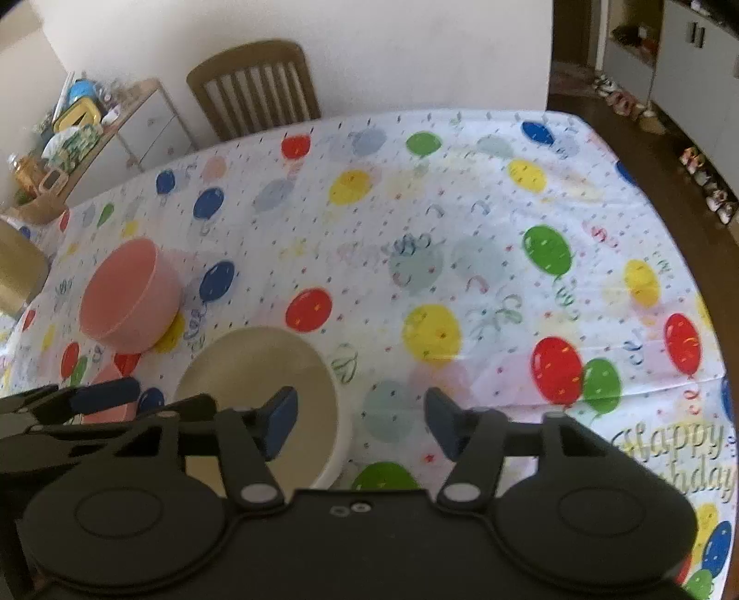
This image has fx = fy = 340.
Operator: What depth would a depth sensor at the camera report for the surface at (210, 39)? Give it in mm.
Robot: 729 mm.
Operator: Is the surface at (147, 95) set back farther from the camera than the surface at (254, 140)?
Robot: Yes.
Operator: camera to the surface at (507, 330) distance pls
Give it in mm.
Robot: 229 mm.
